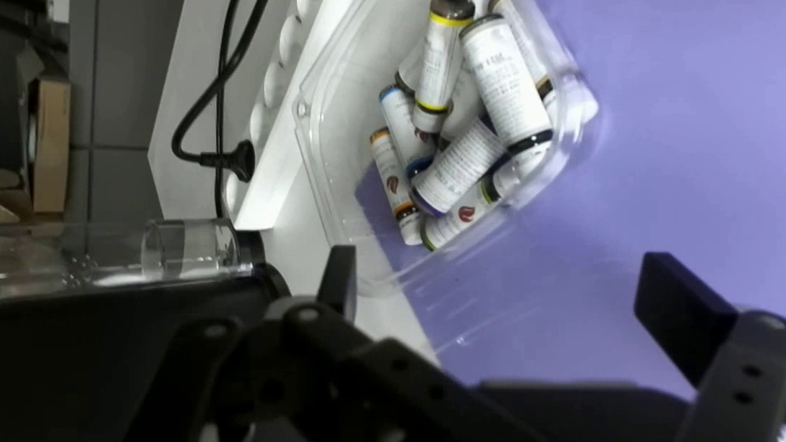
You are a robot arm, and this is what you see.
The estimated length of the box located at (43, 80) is 38.4 cm.
